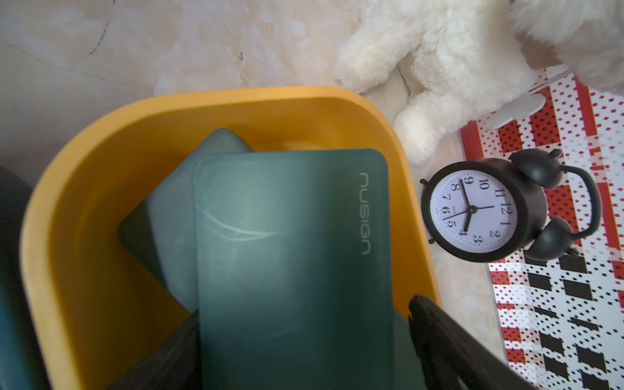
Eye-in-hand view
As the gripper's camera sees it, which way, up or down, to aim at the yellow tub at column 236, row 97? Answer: In the picture, up.
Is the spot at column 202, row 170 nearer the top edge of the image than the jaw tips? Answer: Yes.
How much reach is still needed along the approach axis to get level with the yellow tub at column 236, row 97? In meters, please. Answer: The yellow tub at column 236, row 97: 0.041 m.
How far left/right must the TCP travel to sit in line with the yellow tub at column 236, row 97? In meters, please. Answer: Best guess: 0.035 m left.
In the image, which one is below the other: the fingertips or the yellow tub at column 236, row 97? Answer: The fingertips appear below the yellow tub at column 236, row 97 in the image.
